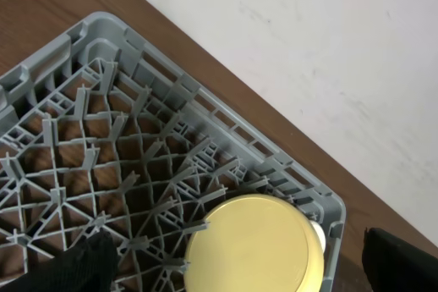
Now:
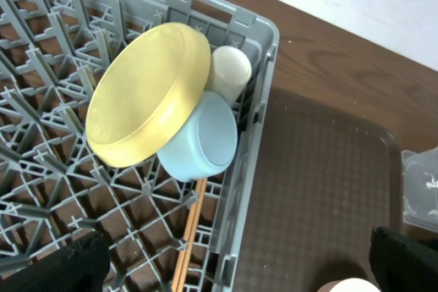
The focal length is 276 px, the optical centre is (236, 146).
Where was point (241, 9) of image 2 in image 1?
[323, 185]
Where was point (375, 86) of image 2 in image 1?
hidden
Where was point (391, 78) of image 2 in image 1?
hidden
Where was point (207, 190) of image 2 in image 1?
out of view
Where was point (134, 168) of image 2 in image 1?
out of view
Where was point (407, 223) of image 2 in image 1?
out of view
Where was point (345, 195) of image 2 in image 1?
out of view
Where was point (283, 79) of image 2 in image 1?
hidden
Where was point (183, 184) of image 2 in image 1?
out of view
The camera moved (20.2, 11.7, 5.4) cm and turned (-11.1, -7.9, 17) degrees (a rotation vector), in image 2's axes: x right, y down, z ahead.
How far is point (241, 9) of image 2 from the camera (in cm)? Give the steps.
Same point in image 1: (323, 185)
Lens distortion: small
Corrected for the turn = (323, 185) rotated by (11.1, 7.9, -17) degrees = (367, 98)
Parallax in x = 367 - 241 = 126 px
Pixels from centre = 367 - 236 = 131 px
Depth = (focal length * move right - pixels from centre * move ahead) / parallax = (276 * 20.2 - 131 * 5.4) / 126 = (5575.2 - 707.4) / 126 = 4867.8 / 126 = 38.6 cm
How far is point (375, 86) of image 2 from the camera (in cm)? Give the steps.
Same point in image 1: hidden, so can't triangulate
Depth by eye ~ 56.4 cm
